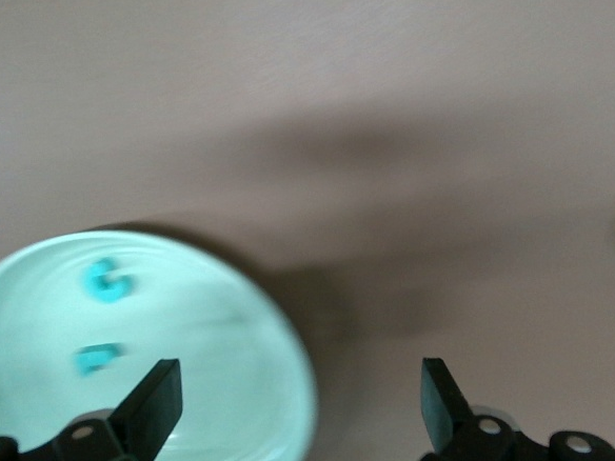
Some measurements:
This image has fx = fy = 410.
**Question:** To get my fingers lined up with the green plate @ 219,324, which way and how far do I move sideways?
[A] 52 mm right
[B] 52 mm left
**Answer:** B

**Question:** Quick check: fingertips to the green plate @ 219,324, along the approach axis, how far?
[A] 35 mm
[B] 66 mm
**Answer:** B

